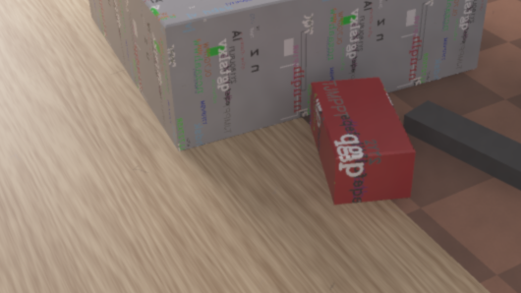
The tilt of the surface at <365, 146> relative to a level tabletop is 0 deg.
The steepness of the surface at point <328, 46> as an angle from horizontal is 90 deg.
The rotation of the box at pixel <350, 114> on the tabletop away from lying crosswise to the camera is 83 deg.
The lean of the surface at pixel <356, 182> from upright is 0 deg.
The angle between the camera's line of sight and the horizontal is 35 deg.
